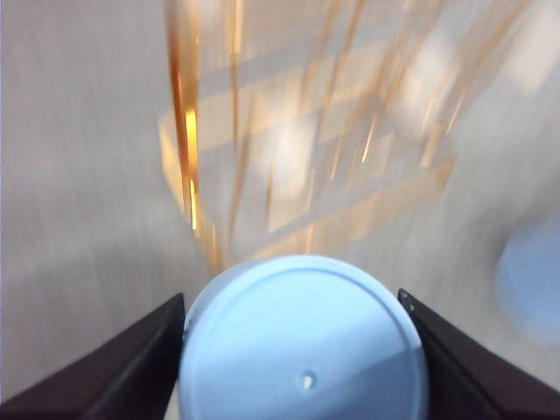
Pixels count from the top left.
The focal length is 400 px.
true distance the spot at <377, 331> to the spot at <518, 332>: 28.1 centimetres
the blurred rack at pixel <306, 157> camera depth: 33.9 centimetres
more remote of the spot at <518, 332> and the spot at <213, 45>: The spot at <213, 45>
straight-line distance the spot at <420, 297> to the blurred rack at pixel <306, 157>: 14.6 centimetres
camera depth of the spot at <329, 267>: 9.6 centimetres
